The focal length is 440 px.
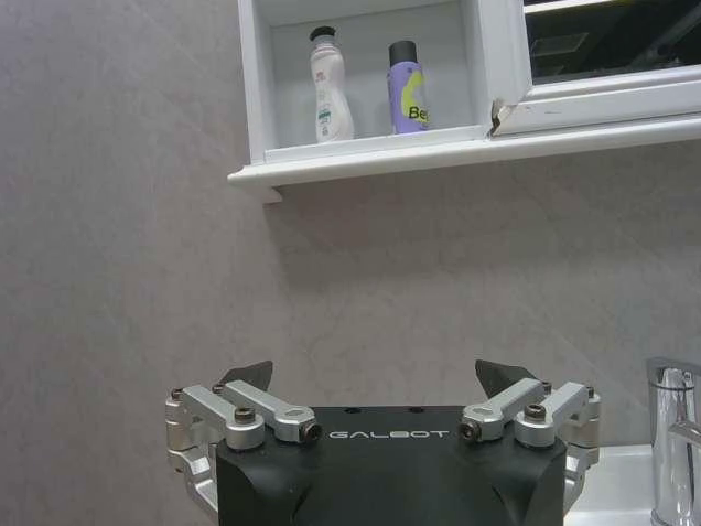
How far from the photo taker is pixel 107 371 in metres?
0.61

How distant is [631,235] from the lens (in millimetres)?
547

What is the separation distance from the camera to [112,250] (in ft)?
2.02

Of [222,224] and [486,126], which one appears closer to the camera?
[486,126]

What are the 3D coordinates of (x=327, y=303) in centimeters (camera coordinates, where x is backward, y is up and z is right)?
(-58.5, -5.5, -3.0)

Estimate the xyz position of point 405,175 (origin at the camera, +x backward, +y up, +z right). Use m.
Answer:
(-0.578, 0.116, 0.073)

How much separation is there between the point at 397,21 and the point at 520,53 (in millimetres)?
193

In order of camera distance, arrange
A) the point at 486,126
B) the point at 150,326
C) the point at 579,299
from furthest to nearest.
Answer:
the point at 150,326
the point at 579,299
the point at 486,126

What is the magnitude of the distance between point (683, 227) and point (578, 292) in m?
0.15

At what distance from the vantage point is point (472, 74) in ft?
1.77

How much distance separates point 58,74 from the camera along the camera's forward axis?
62.8cm

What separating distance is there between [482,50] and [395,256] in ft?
0.86

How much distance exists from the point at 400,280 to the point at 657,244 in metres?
0.33

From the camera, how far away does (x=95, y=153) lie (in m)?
0.62

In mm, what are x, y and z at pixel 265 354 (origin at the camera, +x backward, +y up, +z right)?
(-595, -126, -117)

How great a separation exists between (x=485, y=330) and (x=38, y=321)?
63.3 centimetres

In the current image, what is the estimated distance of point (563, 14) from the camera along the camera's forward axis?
1.648ft

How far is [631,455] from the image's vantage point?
1.673 ft

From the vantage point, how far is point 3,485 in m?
0.62

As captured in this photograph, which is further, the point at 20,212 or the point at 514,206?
the point at 20,212

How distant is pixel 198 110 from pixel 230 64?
0.256ft

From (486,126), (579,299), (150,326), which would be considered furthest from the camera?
(150,326)

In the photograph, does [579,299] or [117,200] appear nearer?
[579,299]
